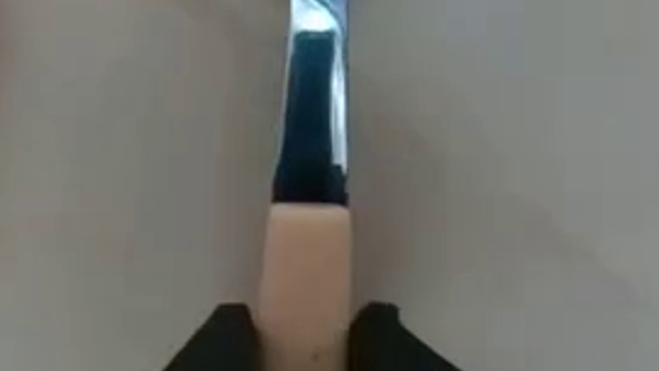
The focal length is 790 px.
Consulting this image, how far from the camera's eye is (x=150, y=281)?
112mm

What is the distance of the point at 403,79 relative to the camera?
0.357ft

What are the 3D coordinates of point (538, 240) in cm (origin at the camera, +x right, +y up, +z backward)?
(2.9, -0.8, -11.6)

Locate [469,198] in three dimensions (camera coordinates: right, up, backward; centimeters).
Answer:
(1.9, -0.2, -11.4)

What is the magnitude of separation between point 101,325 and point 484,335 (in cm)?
5.6

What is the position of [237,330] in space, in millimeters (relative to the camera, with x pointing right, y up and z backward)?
(-11, -17, -93)

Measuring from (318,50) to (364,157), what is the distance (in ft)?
0.06

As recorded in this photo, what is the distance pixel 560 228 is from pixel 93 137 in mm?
66

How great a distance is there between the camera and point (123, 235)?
110mm

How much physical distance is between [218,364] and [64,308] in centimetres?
4.0

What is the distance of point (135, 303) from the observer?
0.368 ft

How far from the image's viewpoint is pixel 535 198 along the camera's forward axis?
11.5 cm

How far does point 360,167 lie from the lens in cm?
11.1

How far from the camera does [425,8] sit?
0.11 meters

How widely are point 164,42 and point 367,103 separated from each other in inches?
1.13

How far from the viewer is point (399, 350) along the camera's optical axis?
0.294 feet

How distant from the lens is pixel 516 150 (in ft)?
0.37
